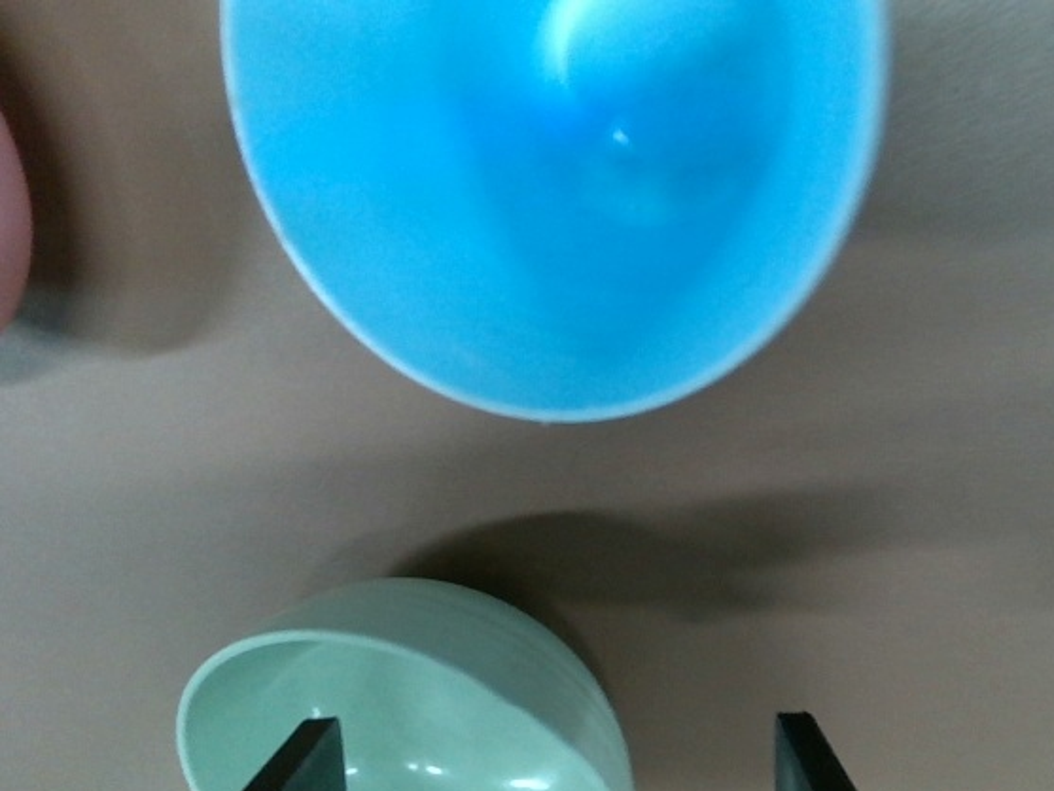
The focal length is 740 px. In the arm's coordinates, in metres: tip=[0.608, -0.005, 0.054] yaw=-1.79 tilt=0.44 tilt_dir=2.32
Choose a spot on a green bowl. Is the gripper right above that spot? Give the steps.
Green bowl: at (485, 748)
Spot straight below the gripper: (622, 572)
Error right in the image ≈ -0.046 m
Error up in the image ≈ -0.077 m
Image right, in the arm's axes = (cos(yaw), sin(yaw)) = (cos(-1.79), sin(-1.79)) = (-0.217, -0.976)
Image up, in the arm's axes = (-sin(yaw), cos(yaw)) = (0.976, -0.217)
Move = error right · image right + error up · image up = -0.046 · (-0.217, -0.976) + (-0.077) · (0.976, -0.217) = (-0.065, 0.062) m
Target = tip + move = (0.608, -0.005) + (-0.065, 0.062) = (0.543, 0.057) m
Length of the move = √((-0.065)² + 0.062²) = 0.090 m
Lined up (within 0.02 m)? 0.090 ≥ 0.02, so no
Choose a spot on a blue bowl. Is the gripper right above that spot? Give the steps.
Blue bowl: at (561, 207)
Spot straight below the gripper: (622, 572)
Error right in the image ≈ -0.011 m
Error up in the image ≈ 0.104 m
Image right, in the arm's axes = (cos(yaw), sin(yaw)) = (cos(-1.79), sin(-1.79)) = (-0.217, -0.976)
Image up, in the arm's axes = (-sin(yaw), cos(yaw)) = (0.976, -0.217)
Move = error right · image right + error up · image up = -0.011 · (-0.217, -0.976) + 0.104 · (0.976, -0.217) = (0.104, -0.012) m
Target = tip + move = (0.608, -0.005) + (0.104, -0.012) = (0.712, -0.017) m
Length of the move = √(0.104² + (-0.012)²) = 0.105 m
Lined up (within 0.02 m)? 0.105 ≥ 0.02, so no
